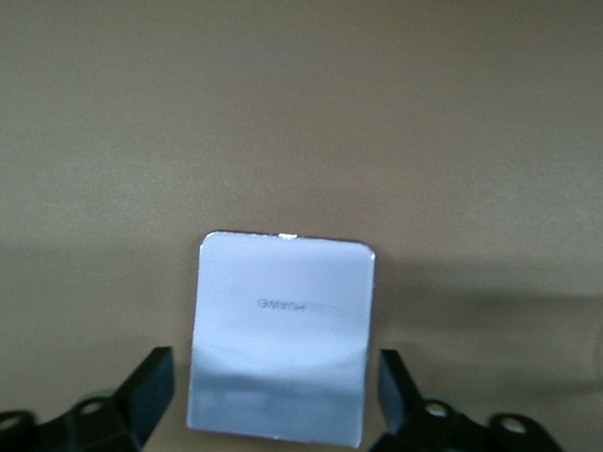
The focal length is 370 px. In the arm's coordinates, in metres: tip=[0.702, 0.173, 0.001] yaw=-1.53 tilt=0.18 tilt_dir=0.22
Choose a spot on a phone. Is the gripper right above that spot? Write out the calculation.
Phone: pixel (280, 339)
Spot straight below the gripper: (279, 360)
Error right in the image ≈ 0.002 m
Error up in the image ≈ 0.013 m
Image right, in the arm's axes = (cos(yaw), sin(yaw)) = (cos(-1.53), sin(-1.53)) = (0.041, -0.999)
Image up, in the arm's axes = (-sin(yaw), cos(yaw)) = (0.999, 0.041)
Move = error right * image right + error up * image up = 0.002 * (0.041, -0.999) + 0.013 * (0.999, 0.041) = (0.013, -0.001) m
New position = tip + move = (0.702, 0.173) + (0.013, -0.001) = (0.715, 0.172) m
Length of the move = sqrt(0.013^2 + (-0.001)^2) = 0.013 m
Lined up (within 0.02 m)? 0.013 < 0.02, so yes
